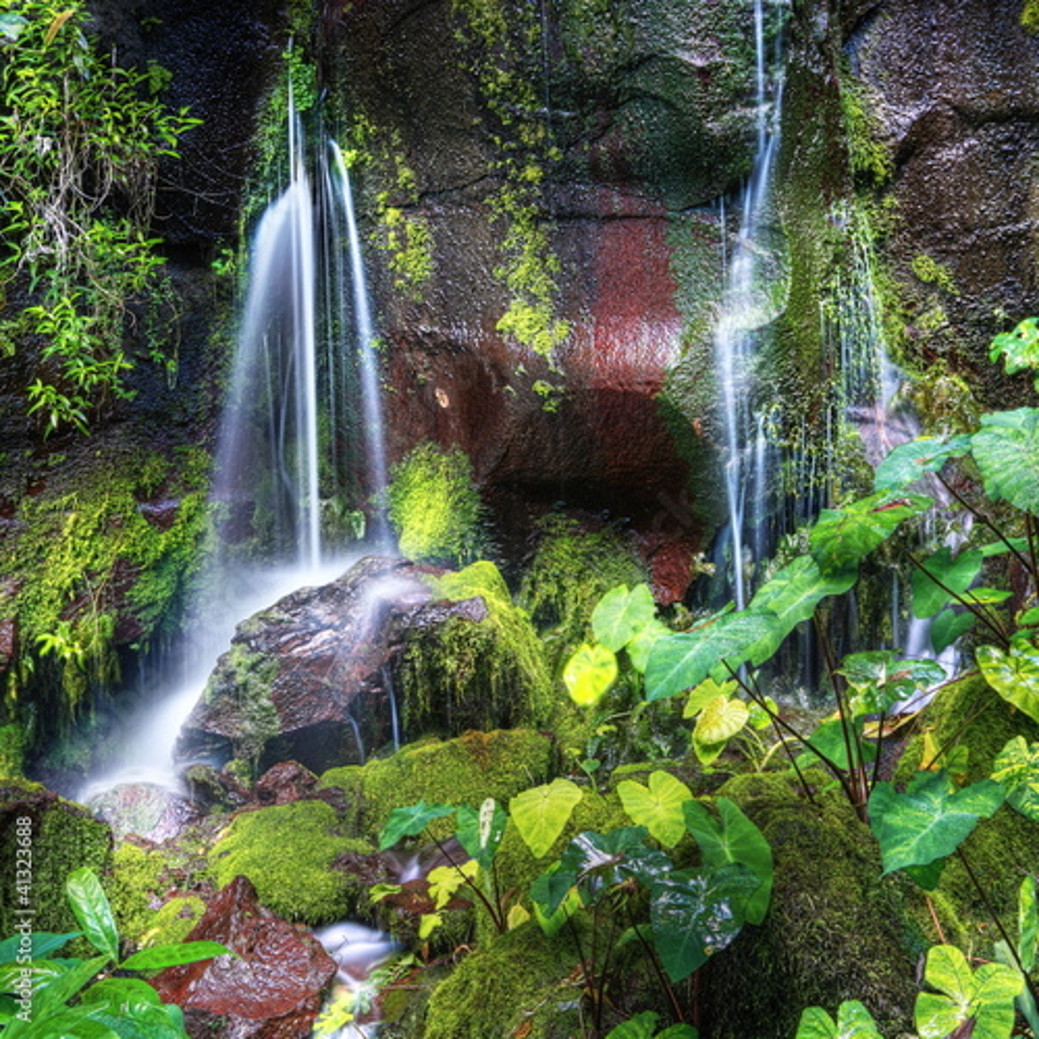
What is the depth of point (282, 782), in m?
4.586
